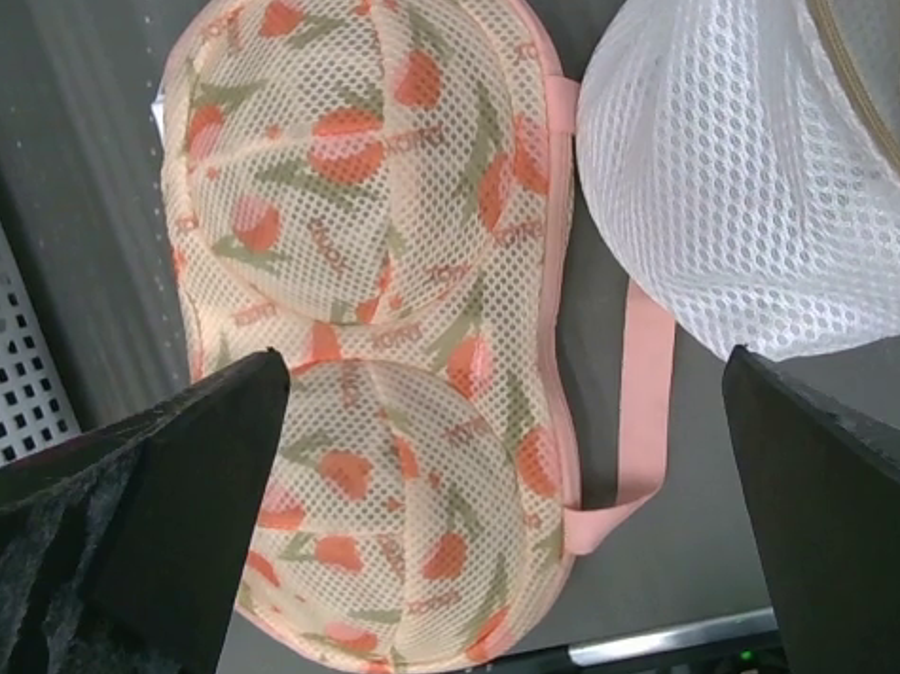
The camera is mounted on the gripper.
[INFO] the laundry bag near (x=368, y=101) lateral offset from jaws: 52 millimeters to the left
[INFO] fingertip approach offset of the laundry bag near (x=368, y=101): 138 millimeters
